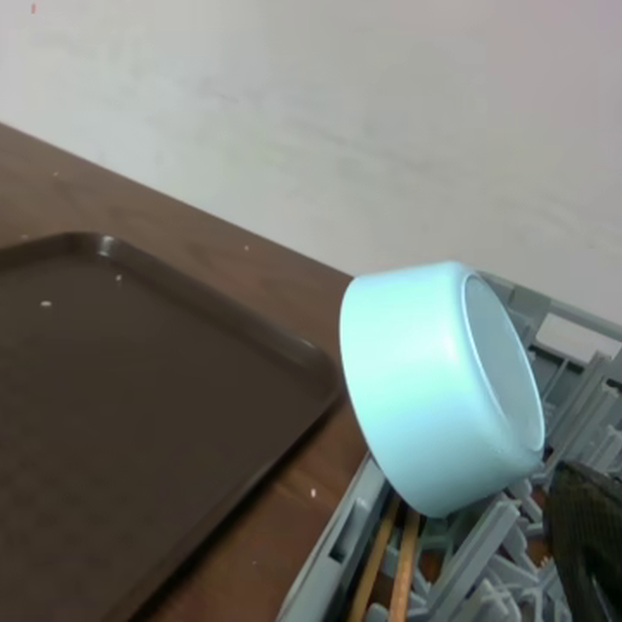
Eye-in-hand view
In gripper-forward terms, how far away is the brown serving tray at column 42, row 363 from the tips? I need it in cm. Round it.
26 cm.
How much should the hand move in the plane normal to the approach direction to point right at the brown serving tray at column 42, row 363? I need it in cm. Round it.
Left by 15 cm; down by 12 cm.
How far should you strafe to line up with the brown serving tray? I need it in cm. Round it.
Left by 15 cm.
